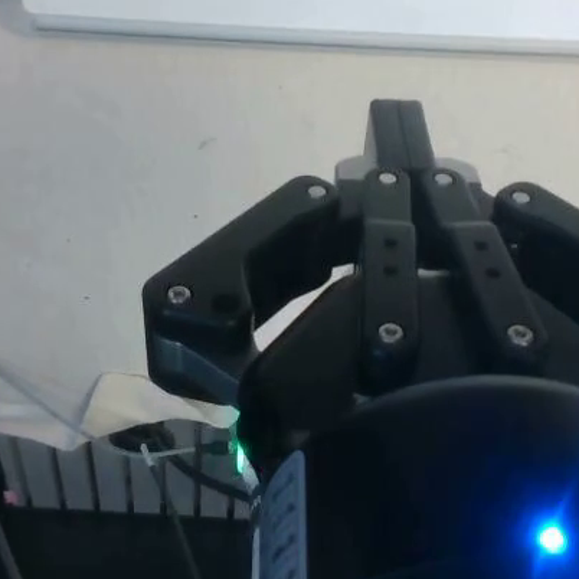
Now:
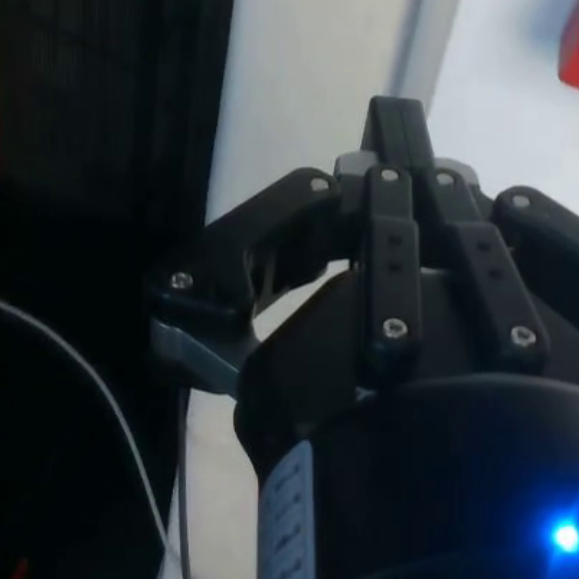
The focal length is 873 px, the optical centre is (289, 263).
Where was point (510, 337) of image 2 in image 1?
moved
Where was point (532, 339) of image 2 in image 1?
moved
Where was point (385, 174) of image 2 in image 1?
moved
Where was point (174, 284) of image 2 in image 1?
moved
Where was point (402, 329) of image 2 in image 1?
moved
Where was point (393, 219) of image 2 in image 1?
moved
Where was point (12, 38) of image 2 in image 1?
out of view
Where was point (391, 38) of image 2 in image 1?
out of view
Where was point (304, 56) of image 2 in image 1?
out of view
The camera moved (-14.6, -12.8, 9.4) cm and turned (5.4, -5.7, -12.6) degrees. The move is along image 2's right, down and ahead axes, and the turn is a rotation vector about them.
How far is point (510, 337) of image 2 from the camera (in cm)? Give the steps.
Same point in image 1: it moved, so can't triangulate
Depth by eye ≈ 13.5 cm
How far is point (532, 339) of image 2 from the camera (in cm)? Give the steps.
Same point in image 1: it moved, so can't triangulate
Depth by eye ≈ 13.5 cm
